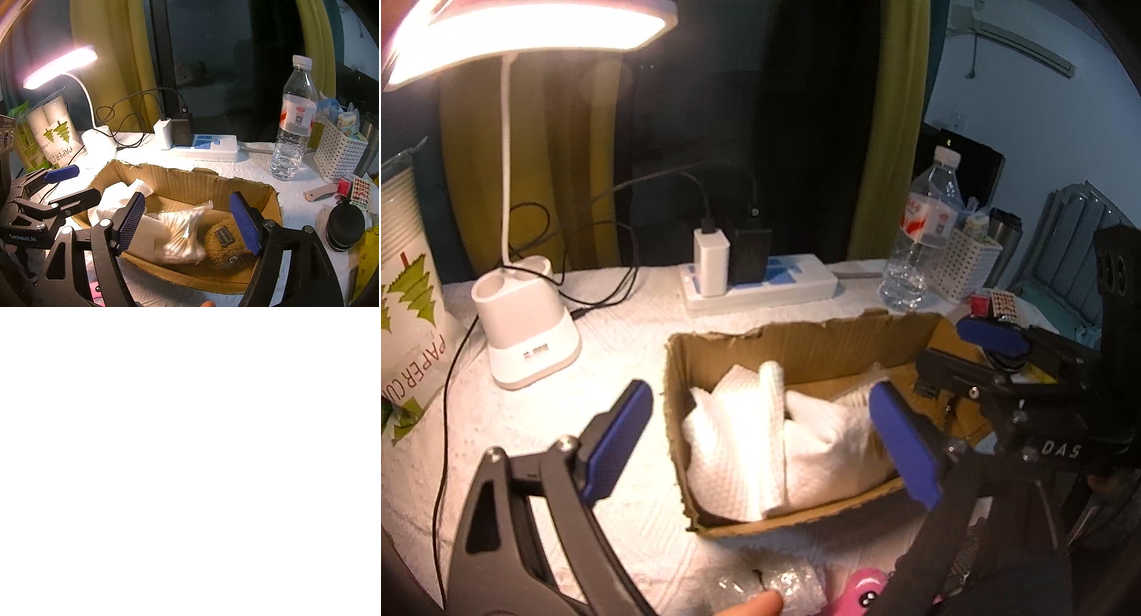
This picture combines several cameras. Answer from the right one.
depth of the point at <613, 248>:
46.5 cm
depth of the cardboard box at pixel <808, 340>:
22.3 cm
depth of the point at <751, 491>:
13.6 cm
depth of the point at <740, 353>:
21.0 cm
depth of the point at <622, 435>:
8.3 cm
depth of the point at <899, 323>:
24.1 cm
